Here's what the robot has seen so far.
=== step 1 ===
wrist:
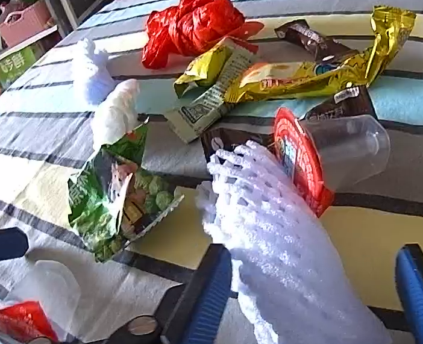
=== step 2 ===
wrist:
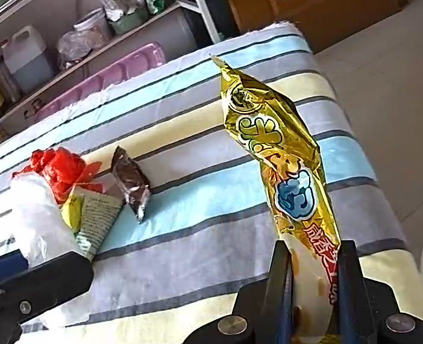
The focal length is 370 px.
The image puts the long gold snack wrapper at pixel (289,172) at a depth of 0.12 meters.
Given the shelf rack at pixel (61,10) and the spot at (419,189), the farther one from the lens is the shelf rack at pixel (61,10).
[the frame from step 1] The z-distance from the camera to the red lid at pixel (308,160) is 0.13 meters.
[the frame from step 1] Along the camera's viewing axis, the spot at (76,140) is 0.28 meters out.
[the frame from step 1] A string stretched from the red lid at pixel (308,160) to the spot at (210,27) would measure 0.17 meters.
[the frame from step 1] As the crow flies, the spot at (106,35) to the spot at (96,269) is 0.37 meters.
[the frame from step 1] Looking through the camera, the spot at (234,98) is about 0.22 meters away.
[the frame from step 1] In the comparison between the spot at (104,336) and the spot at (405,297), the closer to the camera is the spot at (405,297).
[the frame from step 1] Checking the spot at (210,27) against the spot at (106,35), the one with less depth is the spot at (210,27).
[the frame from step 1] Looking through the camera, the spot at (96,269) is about 0.18 meters away.
